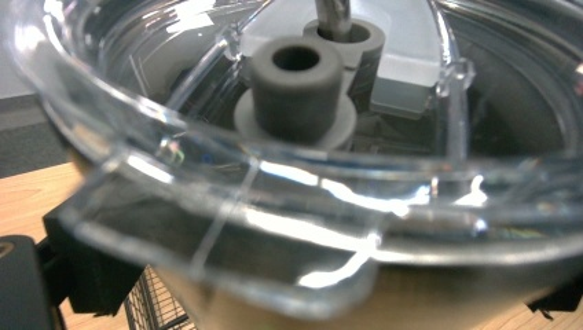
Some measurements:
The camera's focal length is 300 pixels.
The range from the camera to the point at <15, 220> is 329 millimetres.
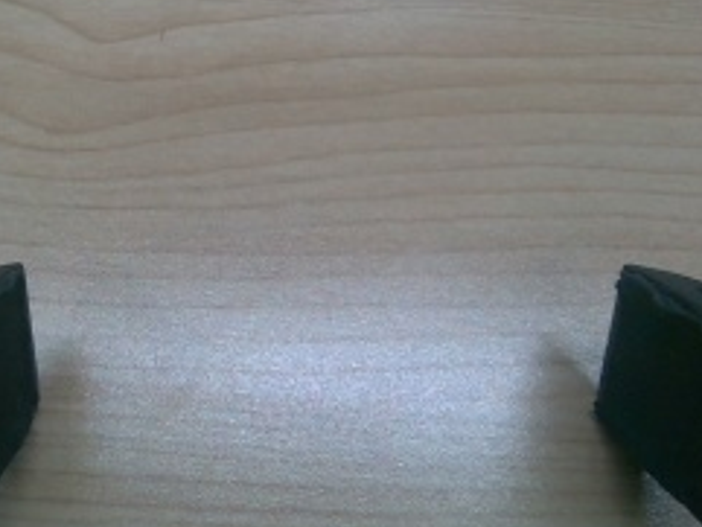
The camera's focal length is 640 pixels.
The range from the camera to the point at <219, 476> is 94 millimetres.
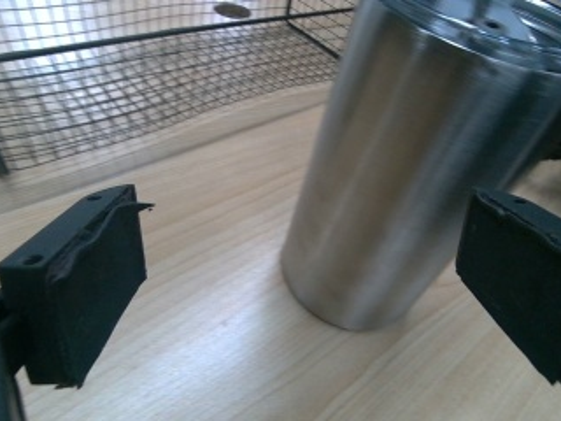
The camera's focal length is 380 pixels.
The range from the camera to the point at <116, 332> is 192 millimetres.
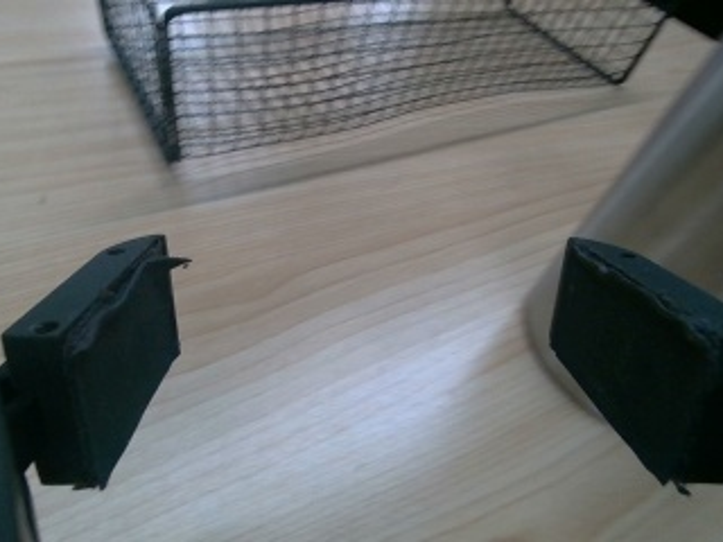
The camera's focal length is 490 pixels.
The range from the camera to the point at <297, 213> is 242 millimetres.
